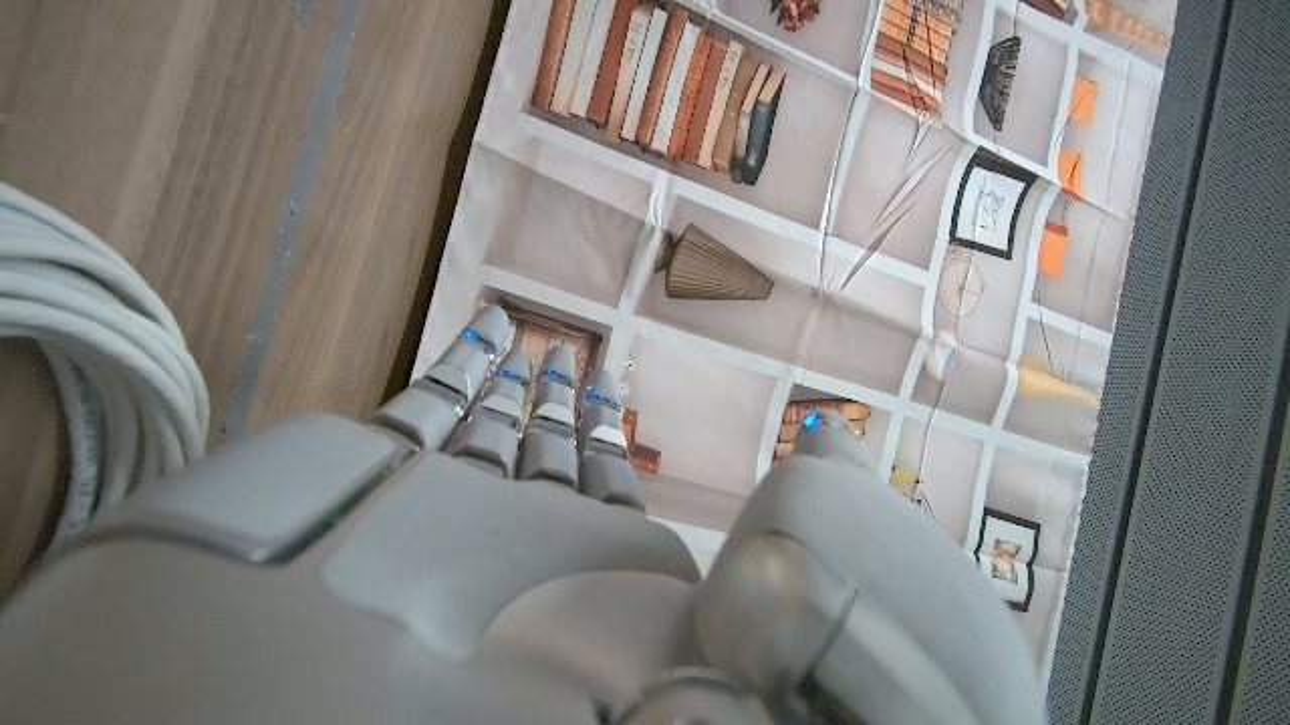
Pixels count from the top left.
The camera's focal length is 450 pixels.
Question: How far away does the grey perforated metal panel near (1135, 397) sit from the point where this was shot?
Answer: 108.9 centimeters

